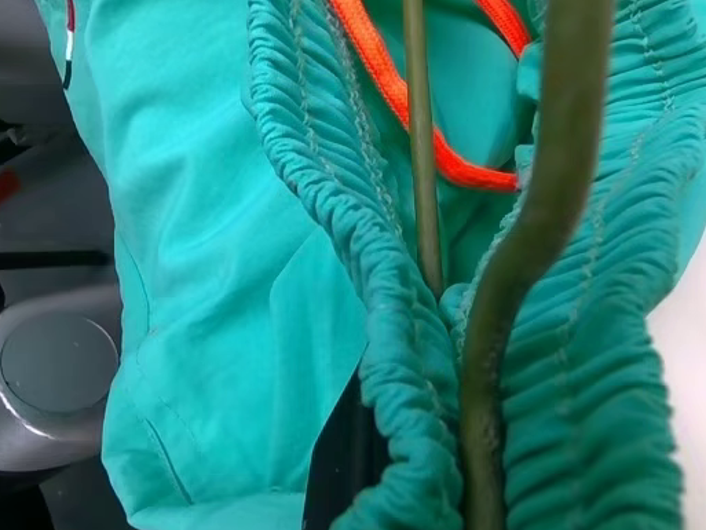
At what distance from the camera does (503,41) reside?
11.9 centimetres

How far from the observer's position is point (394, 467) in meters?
0.059

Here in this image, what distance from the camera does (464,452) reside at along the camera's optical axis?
0.062 meters

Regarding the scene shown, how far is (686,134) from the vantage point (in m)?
0.085

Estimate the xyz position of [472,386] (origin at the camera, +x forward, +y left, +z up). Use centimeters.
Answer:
(6.2, -1.4, -1.4)

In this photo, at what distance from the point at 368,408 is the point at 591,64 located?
4.6cm

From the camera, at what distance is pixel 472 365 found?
0.063 metres

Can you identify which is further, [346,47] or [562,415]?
[346,47]

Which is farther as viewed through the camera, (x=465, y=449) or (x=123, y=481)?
(x=123, y=481)

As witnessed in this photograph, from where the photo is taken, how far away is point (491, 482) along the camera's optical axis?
6.2 centimetres

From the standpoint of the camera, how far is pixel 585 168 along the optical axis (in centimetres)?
6.3

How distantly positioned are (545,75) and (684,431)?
126 mm

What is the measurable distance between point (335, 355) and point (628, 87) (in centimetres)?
7.6

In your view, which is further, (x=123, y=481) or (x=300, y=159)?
(x=123, y=481)

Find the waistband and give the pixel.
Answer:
[394, 399]

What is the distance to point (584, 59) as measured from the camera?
0.193 feet

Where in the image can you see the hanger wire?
[545, 164]

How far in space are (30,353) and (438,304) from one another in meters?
0.279

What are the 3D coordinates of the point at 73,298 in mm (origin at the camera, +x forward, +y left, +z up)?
(320, 162, -19)
